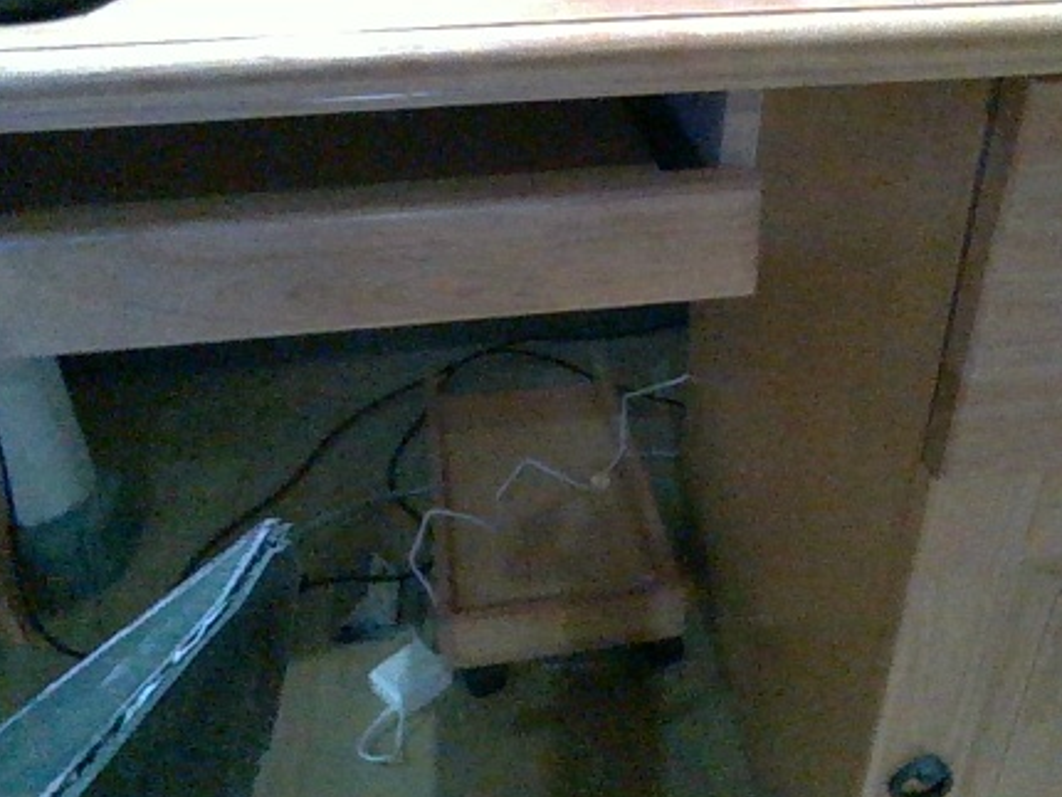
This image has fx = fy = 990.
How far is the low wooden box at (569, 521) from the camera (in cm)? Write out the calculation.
Physical span ≈ 23.8 cm
Opposite edges: (436, 533), (658, 514)
Span in pixels = sqrt((658 - 436)^2 + (533 - 514)^2) = 223 px
Distance from the camera = focal length * physical span / span in pixels = 990 * 23.8 / 223 = 105.7 cm
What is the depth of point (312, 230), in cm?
32.0
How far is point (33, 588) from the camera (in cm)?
106.3
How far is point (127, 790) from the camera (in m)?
0.07
